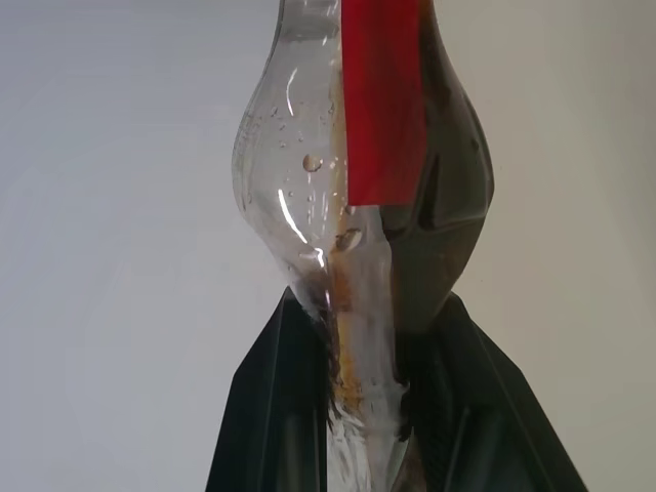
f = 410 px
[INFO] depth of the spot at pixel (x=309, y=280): 0.068 meters
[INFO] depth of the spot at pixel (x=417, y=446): 0.077 meters
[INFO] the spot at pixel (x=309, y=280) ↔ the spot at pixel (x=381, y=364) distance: 0.020 meters
